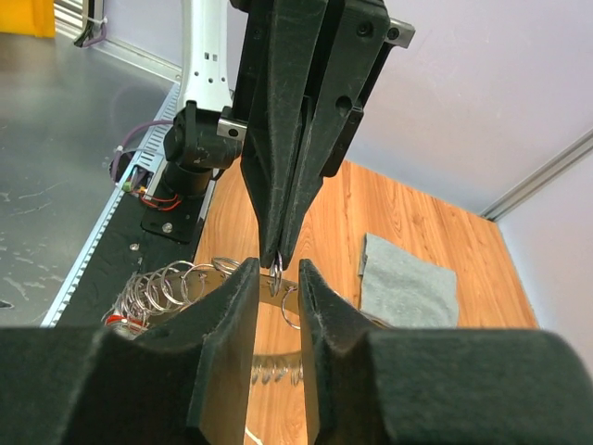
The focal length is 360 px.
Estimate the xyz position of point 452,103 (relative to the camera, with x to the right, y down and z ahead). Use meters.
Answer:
(0.333, -0.245, 0.751)

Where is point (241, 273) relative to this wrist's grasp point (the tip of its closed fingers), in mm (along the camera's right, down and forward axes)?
(-12, -1, -25)

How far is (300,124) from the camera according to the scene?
0.17 meters

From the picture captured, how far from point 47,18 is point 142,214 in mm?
393

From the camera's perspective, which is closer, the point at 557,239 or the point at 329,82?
the point at 329,82

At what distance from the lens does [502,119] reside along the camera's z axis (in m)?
0.77

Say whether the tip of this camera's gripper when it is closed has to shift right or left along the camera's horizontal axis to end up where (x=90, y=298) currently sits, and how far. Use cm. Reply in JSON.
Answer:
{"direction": "left", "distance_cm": 22.1}

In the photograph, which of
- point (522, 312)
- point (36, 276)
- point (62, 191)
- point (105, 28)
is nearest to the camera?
point (36, 276)

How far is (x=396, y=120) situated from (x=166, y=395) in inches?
31.96

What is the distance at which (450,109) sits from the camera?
76.2cm

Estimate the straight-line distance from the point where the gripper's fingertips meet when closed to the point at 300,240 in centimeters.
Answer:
44.9

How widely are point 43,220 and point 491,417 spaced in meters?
0.51

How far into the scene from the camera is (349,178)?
76.3 cm

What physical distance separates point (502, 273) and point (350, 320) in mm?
858

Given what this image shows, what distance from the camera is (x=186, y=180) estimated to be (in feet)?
1.64

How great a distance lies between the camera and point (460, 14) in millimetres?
628

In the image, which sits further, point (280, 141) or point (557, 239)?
point (557, 239)

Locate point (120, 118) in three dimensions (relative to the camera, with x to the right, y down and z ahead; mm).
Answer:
(-282, -166, 583)

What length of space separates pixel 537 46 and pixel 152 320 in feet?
2.60

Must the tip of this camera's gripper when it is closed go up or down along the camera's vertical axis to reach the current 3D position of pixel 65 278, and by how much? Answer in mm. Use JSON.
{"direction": "down", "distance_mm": 46}

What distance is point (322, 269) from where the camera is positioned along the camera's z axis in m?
0.58

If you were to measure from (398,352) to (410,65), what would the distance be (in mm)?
765

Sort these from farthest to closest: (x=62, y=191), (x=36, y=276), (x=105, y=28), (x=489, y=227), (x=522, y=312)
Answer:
(x=489, y=227) → (x=522, y=312) → (x=105, y=28) → (x=62, y=191) → (x=36, y=276)

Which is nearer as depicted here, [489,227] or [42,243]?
[42,243]

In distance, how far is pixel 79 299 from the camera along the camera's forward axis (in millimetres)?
395

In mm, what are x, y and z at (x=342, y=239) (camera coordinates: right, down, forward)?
(86, 35, 639)

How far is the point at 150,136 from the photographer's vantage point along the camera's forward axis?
58.5 cm
